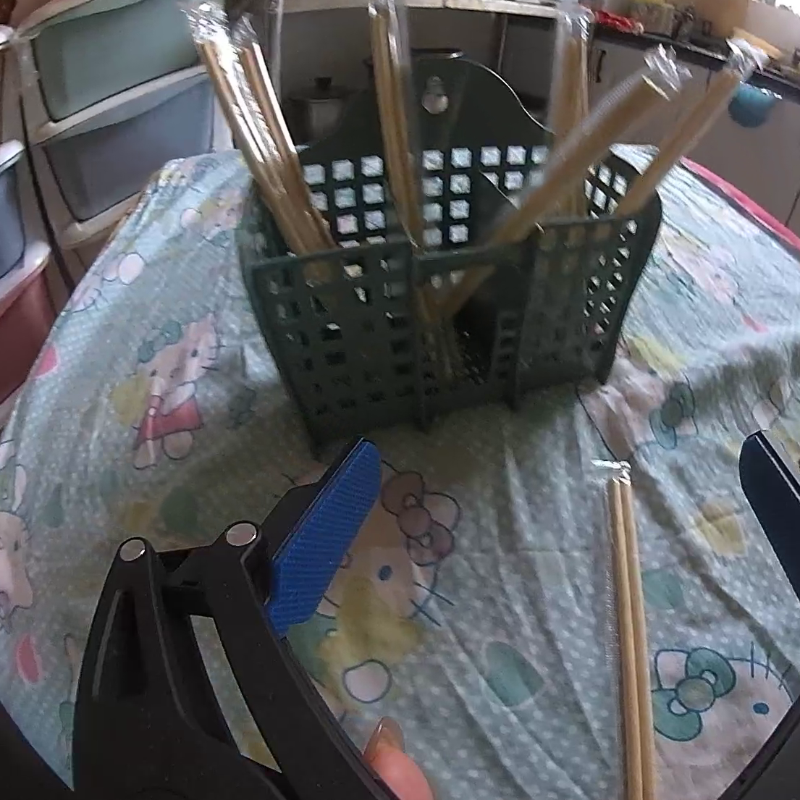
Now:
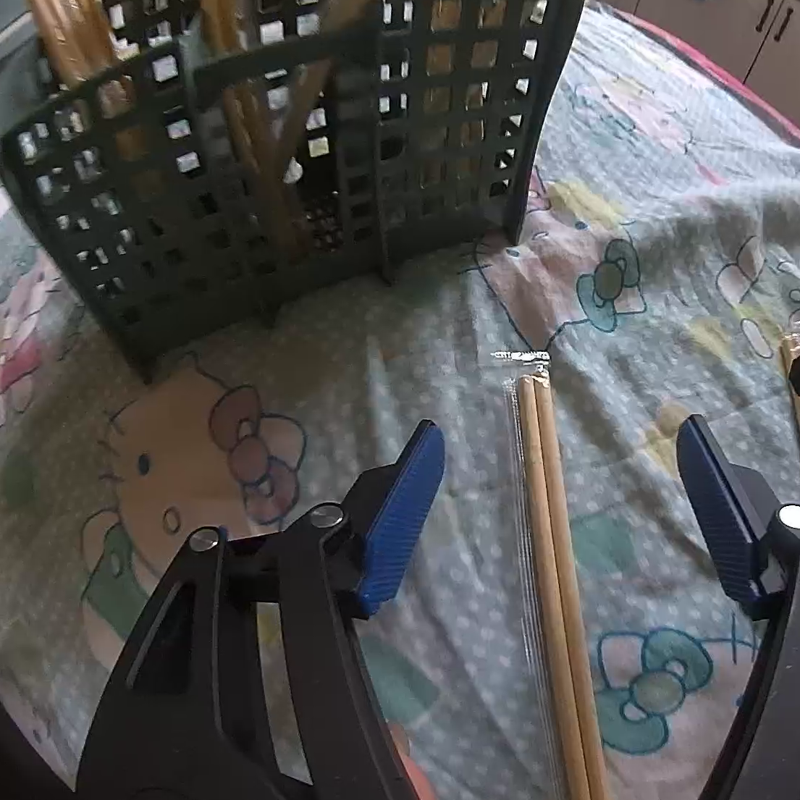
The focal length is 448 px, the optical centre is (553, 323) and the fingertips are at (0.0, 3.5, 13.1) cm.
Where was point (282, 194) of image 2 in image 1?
[446, 340]
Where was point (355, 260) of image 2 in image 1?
[493, 391]
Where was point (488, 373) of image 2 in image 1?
[588, 475]
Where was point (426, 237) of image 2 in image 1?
[543, 378]
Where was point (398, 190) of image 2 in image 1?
[532, 346]
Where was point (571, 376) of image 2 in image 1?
[644, 479]
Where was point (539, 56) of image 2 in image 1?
[630, 260]
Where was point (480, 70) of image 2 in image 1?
[593, 268]
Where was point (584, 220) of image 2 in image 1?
[655, 368]
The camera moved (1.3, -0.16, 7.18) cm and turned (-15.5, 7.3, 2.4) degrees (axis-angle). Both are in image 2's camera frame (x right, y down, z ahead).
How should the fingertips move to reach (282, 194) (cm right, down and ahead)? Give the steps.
Match in image 1: (446, 340)
Lens distortion: too large to triangulate
Estimated depth ≈ 11.8 cm
Right of the camera ≈ -8.5 cm
Down from the camera ≈ -4.1 cm
From the fingertips = (right, down, depth) − fingertips = (-8.5, -4.1, 11.8) − (0.0, 3.5, 13.1) = (-8.5, -7.6, -1.3) cm
Between the fingers? no
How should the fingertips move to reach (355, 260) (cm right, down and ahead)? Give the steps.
Match in image 1: (493, 391)
Lens distortion: too large to triangulate
Estimated depth ≈ 15.2 cm
Right of the camera ≈ -7.2 cm
Down from the camera ≈ -2.3 cm
From the fingertips = (right, down, depth) − fingertips = (-7.2, -2.3, 15.2) − (0.0, 3.5, 13.1) = (-7.2, -5.8, 2.1) cm
Between the fingers? no
